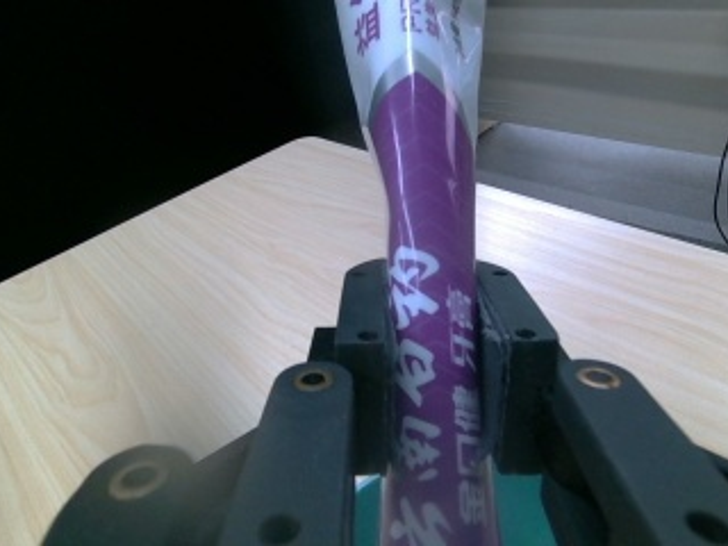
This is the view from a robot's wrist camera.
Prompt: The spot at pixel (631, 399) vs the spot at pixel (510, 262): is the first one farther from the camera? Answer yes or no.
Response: No

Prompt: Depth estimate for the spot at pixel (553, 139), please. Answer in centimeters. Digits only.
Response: 152.6

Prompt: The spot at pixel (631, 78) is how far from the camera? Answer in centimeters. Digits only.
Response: 121.6

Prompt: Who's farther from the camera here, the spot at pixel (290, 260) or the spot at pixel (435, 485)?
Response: spot at pixel (290, 260)

